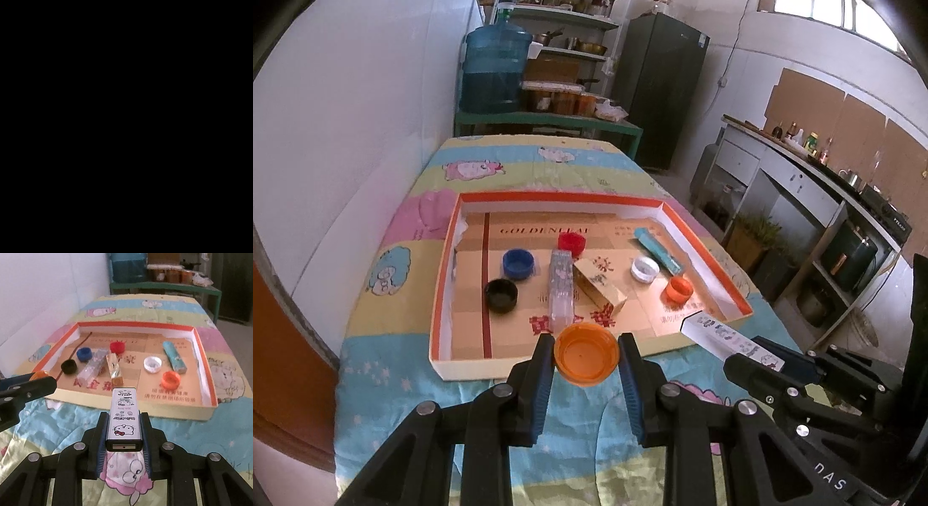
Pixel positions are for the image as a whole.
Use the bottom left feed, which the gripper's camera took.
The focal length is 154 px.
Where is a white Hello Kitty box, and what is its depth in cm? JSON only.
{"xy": [124, 415], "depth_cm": 11.6}
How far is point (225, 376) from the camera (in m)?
0.242
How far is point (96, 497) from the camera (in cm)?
12.7
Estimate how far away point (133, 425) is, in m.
0.105
